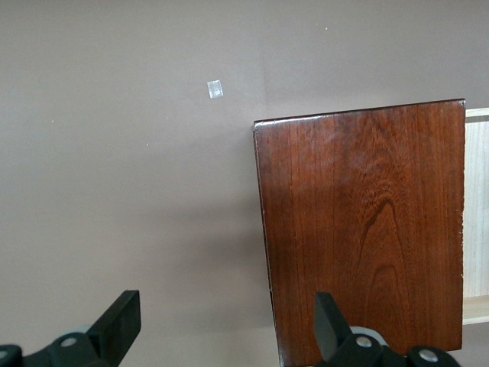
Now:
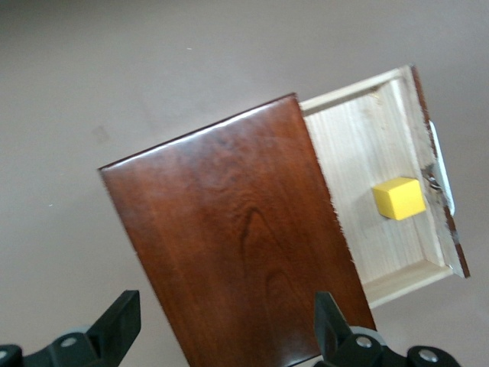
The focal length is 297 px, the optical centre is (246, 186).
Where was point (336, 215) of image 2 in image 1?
[462, 227]
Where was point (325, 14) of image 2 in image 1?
[468, 27]
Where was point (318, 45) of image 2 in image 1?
[451, 58]
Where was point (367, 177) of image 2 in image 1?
[478, 199]
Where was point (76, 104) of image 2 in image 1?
[201, 53]
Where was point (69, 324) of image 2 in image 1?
[131, 264]
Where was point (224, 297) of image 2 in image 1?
[331, 276]
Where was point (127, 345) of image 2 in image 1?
on the gripper
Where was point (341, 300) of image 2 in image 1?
[439, 309]
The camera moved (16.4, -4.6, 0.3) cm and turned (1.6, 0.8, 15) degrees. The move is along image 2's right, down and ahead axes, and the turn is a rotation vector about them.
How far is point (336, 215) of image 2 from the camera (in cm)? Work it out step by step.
Same point in image 1: (462, 227)
Lens distortion: small
Corrected for the turn = (462, 227) rotated by (-1.6, -0.8, -15) degrees = (460, 179)
Disparity in x = 460 - 336 = 124 px
Pixels from centre = 460 - 246 = 214 px
Depth = (focal length × move right - pixels from centre × move ahead) / disparity = (297 × 16.4 - 214 × 0.3) / 124 = (4870.8 - 64.2) / 124 = 4806.6 / 124 = 38.8 cm
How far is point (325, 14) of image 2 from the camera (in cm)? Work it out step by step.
Same point in image 1: (468, 27)
Lens distortion: small
Corrected for the turn = (468, 27) rotated by (-1.6, -0.8, -15) degrees = (412, -11)
Disparity in x = 412 - 325 = 87 px
Pixels from centre = 412 - 246 = 166 px
Depth = (focal length × move right - pixels from centre × move ahead) / disparity = (297 × 16.4 - 166 × 0.3) / 87 = (4870.8 - 49.8) / 87 = 4821 / 87 = 55.4 cm
